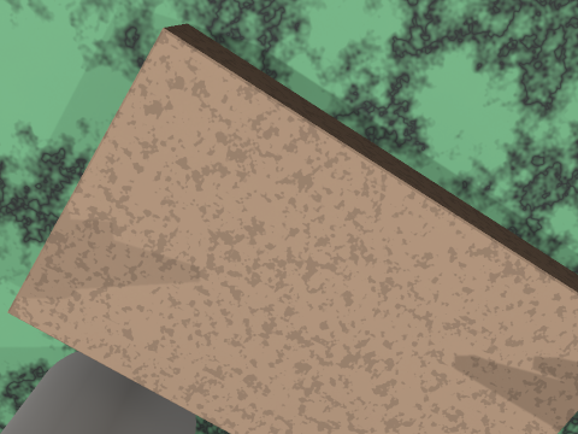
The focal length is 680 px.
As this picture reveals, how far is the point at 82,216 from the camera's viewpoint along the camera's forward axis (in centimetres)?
24.4

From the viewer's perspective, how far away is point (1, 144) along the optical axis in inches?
11.08

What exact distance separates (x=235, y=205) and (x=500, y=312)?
105 millimetres

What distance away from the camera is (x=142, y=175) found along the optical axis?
9.38 inches

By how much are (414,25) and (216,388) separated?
159 mm

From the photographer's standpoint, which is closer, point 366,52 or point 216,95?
point 216,95

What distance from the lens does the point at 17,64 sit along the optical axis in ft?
0.890

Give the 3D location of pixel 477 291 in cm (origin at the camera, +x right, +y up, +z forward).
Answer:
(6.9, -2.7, 24.4)

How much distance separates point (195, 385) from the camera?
0.263m

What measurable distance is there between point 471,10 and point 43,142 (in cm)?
17.7

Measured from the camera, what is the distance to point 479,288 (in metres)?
0.244

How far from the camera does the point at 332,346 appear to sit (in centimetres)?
25.5

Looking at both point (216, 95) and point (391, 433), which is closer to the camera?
point (216, 95)

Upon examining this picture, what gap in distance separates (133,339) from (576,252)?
18.4 cm

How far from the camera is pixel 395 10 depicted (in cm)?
25.6

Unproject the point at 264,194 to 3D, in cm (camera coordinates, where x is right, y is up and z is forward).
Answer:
(-0.9, 0.8, 23.8)
